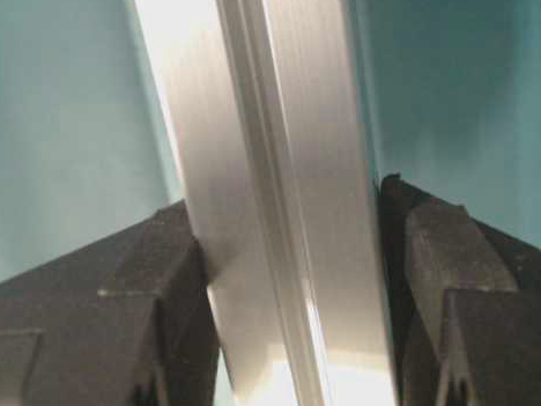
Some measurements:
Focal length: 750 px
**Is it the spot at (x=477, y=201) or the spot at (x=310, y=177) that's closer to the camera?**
the spot at (x=310, y=177)

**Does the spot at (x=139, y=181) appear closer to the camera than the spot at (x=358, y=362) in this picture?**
no

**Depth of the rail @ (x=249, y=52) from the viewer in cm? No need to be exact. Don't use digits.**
eleven centimetres

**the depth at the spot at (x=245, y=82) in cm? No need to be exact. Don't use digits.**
eleven centimetres

